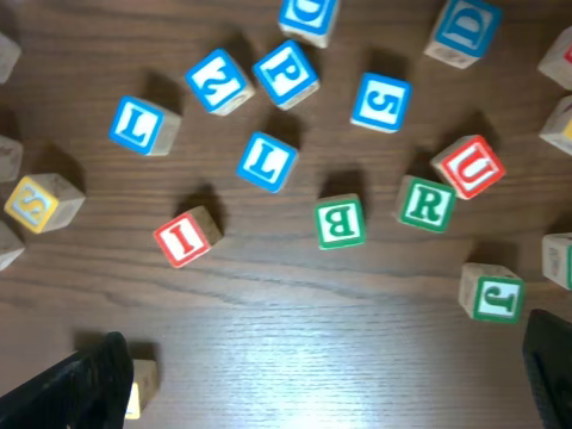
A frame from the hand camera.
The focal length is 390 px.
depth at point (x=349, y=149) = 0.270 m
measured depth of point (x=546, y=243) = 0.254 m
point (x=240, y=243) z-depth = 0.292 m
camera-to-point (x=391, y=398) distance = 0.295 m
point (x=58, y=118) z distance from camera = 0.297 m
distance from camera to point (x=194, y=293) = 0.304 m
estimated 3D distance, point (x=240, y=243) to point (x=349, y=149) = 0.106 m
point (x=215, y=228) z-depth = 0.287 m
